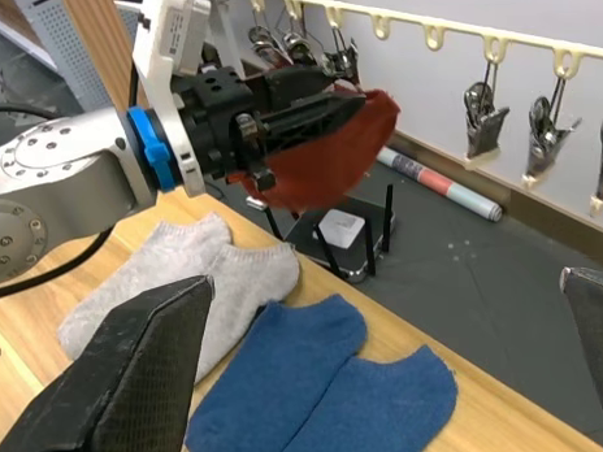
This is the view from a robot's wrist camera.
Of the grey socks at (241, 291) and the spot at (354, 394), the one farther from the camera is the grey socks at (241, 291).
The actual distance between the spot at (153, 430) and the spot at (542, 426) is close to 346 millimeters.
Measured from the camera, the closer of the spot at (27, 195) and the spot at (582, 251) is the spot at (27, 195).
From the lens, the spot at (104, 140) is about 255 millimeters away.
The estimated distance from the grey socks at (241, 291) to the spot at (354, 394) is 136 millimeters.
